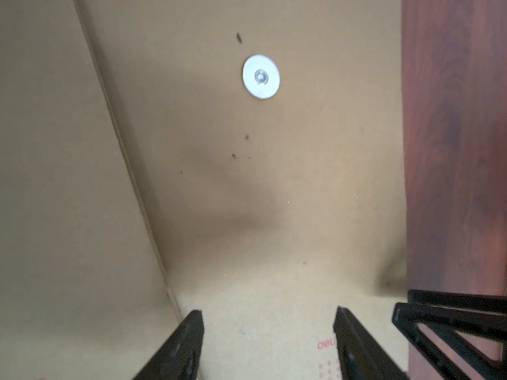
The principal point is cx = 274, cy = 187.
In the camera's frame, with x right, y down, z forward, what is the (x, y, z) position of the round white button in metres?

(-0.007, -0.074, 0.135)

